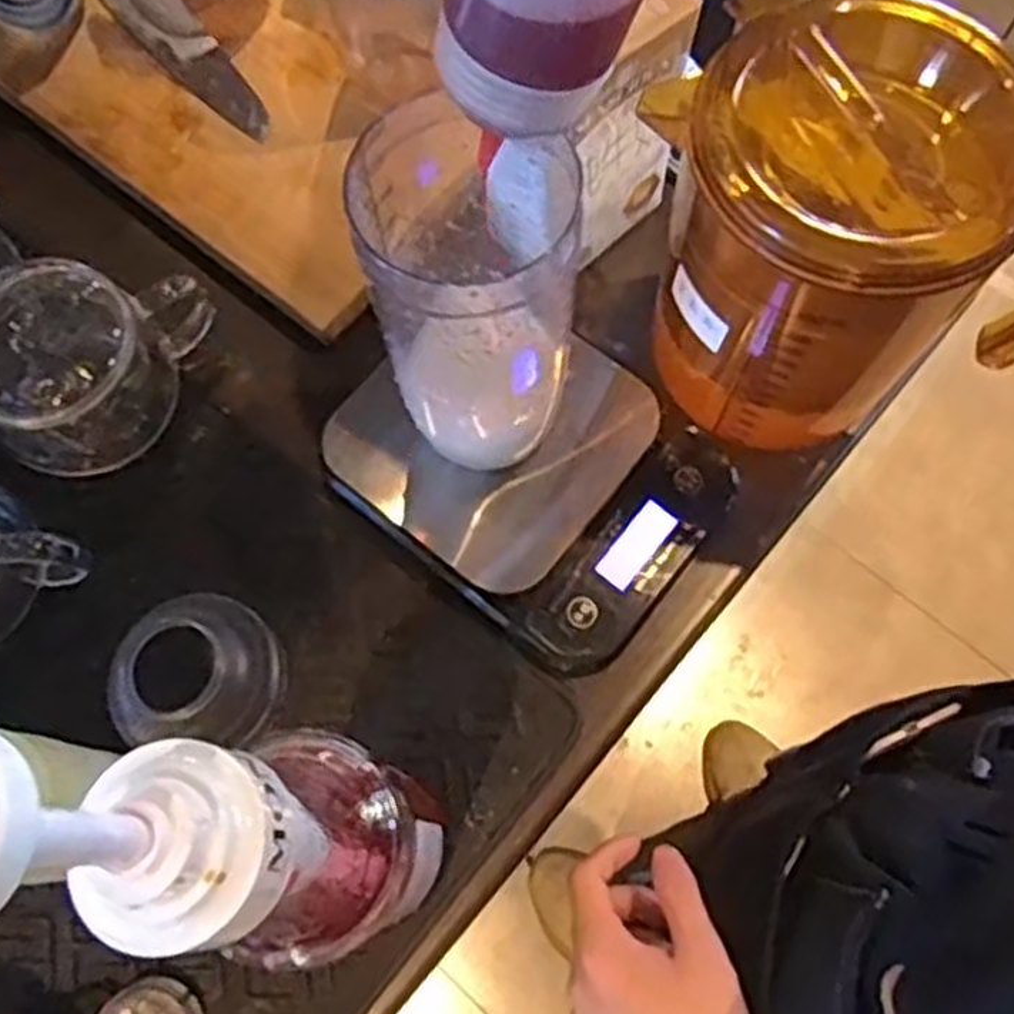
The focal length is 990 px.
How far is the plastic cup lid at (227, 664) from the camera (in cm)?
51.8
